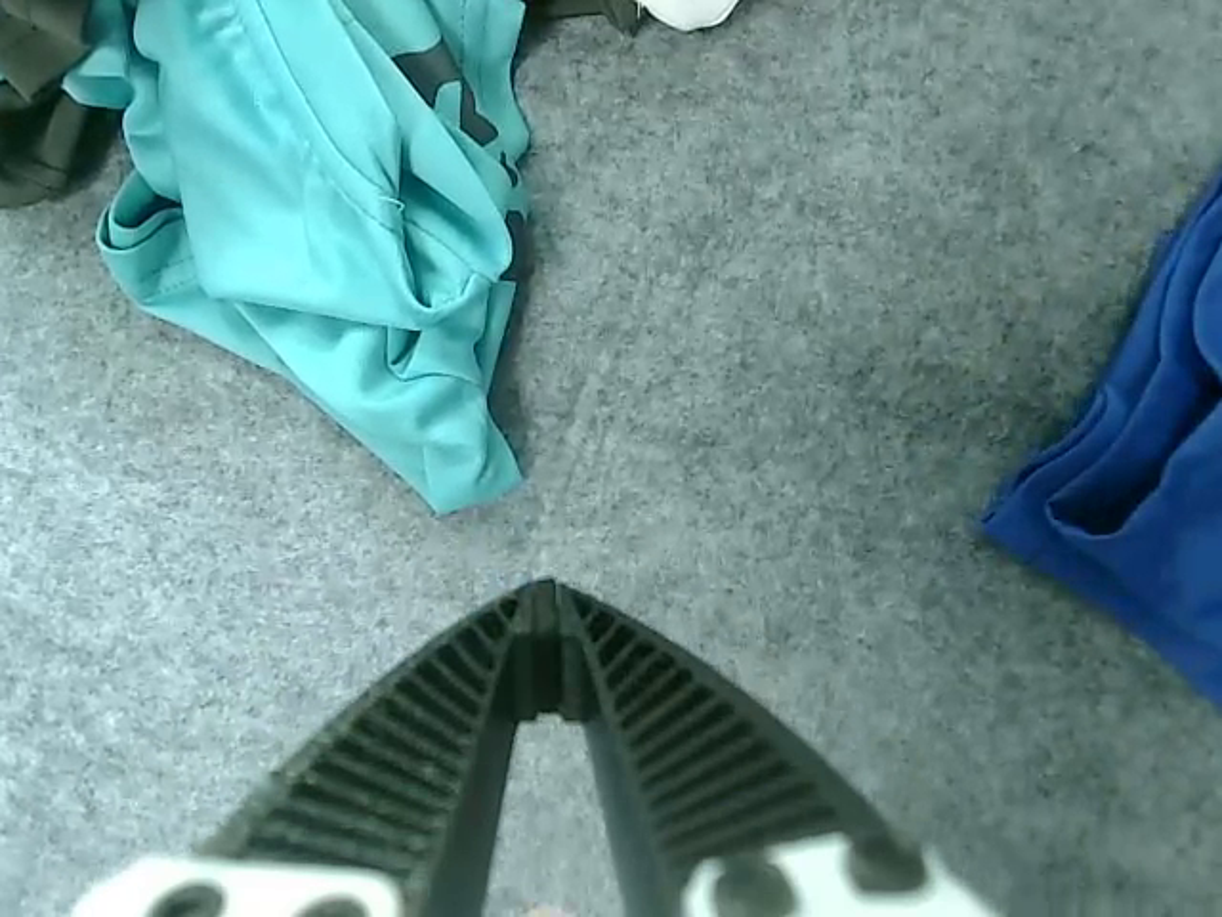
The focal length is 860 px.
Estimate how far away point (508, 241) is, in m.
0.235
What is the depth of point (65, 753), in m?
0.278
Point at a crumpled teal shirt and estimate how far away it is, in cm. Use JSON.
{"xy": [325, 230], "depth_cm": 23.4}
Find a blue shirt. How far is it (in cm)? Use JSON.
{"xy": [1146, 478], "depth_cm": 24.3}
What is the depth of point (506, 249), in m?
0.236
